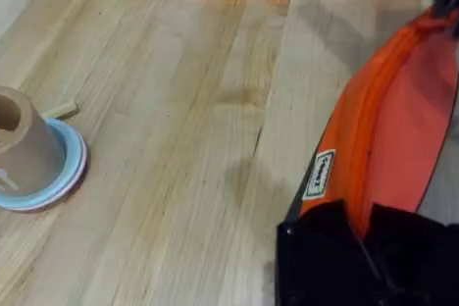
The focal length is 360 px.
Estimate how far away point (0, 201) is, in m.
0.26
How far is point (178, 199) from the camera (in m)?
0.28
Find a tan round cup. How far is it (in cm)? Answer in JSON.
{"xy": [15, 165], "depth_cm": 23.7}
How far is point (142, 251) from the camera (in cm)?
26.1
